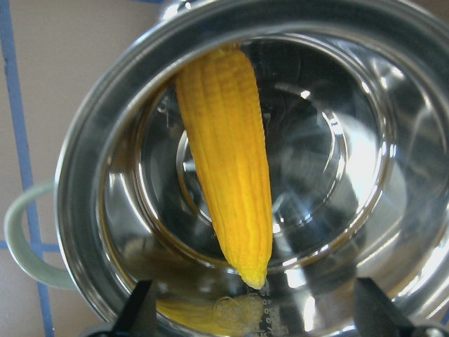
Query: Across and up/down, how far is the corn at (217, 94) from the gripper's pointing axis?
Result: Left 1.7 cm, then up 9.7 cm.
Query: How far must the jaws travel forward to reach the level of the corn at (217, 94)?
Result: 3.3 cm.
